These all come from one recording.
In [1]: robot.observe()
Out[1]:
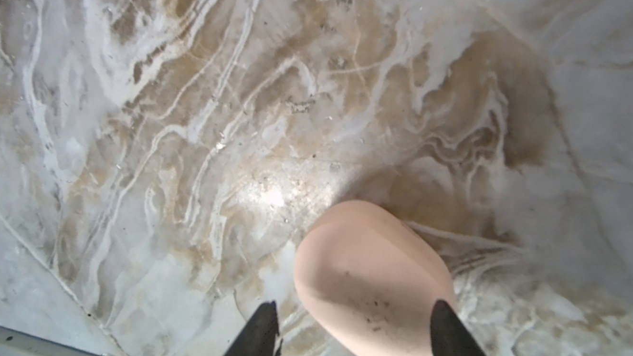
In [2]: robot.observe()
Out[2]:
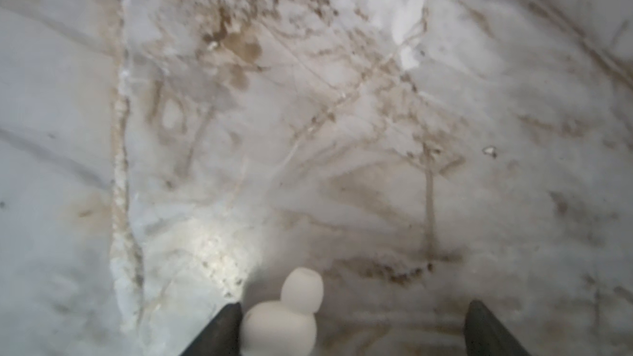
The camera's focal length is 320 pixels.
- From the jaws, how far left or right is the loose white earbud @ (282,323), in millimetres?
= 19 left
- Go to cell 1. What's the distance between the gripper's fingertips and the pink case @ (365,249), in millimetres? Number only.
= 19
